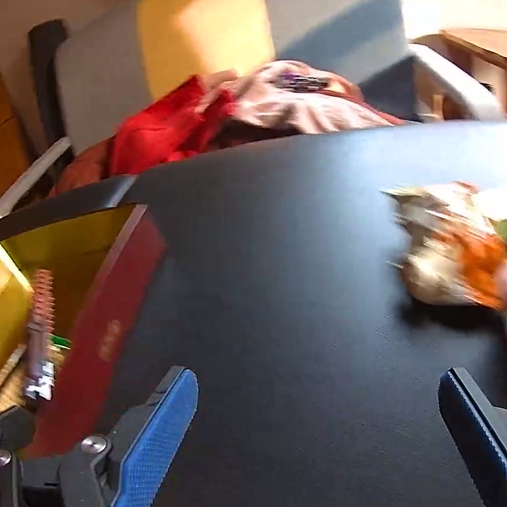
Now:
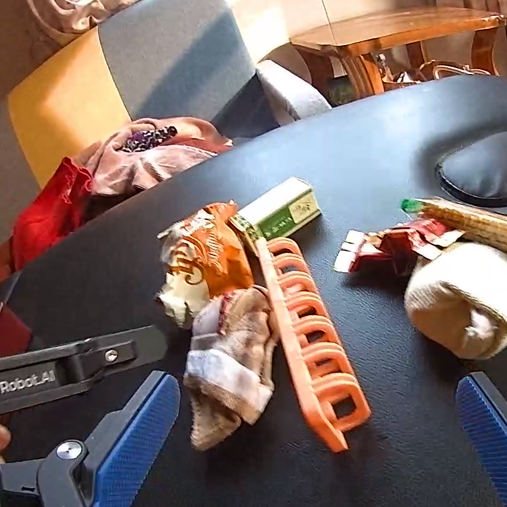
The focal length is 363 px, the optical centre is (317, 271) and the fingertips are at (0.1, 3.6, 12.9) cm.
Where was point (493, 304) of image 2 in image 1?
out of view
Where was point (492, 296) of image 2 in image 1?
out of view
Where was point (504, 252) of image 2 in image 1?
out of view
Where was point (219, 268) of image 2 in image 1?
[477, 250]
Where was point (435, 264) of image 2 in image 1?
out of view
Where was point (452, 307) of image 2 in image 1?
out of view
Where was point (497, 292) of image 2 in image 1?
out of view
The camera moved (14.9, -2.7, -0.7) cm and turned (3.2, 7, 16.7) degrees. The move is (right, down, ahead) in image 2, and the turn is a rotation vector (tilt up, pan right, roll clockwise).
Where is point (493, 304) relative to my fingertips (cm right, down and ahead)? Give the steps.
In image 1: out of view, so can't triangulate
Depth by eye ≈ 15.8 cm
Right of the camera ≈ 8.4 cm
Down from the camera ≈ 1.6 cm
Offset = (right, down, depth) - fingertips = (8.4, 1.6, 15.8) - (0.1, 3.6, 12.9) = (8.3, -2.0, 2.9) cm
Is that point where the fingertips would close? no
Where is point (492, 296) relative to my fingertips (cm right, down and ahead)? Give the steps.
In image 1: out of view, so can't triangulate
Depth by eye ≈ 16.2 cm
Right of the camera ≈ 8.6 cm
Down from the camera ≈ 1.2 cm
Offset = (right, down, depth) - fingertips = (8.6, 1.2, 16.2) - (0.1, 3.6, 12.9) = (8.5, -2.4, 3.3) cm
Is that point where the fingertips would close? no
